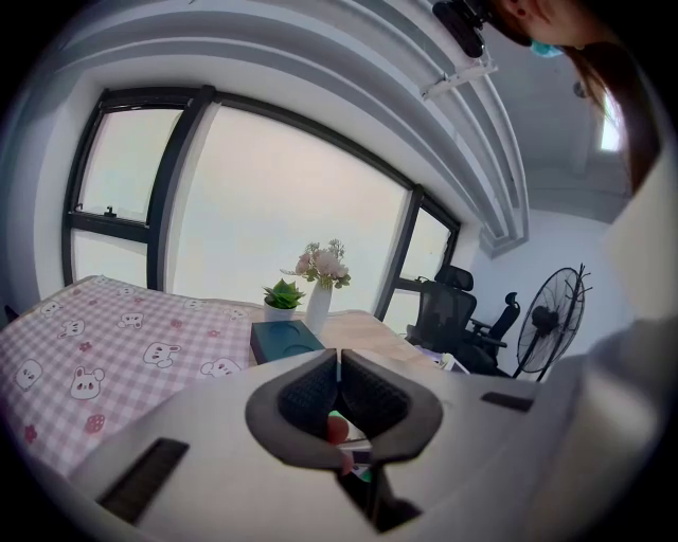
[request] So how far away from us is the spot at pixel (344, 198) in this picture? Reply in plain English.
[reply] Its depth is about 1.07 m.
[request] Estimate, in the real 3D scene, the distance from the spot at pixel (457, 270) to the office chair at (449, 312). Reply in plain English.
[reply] Straight line: 0.36 m.
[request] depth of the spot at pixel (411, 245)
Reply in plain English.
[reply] The camera is 1.42 m from the spot at pixel (411, 245).
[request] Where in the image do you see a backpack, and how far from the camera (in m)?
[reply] I don't see any backpack in this image.
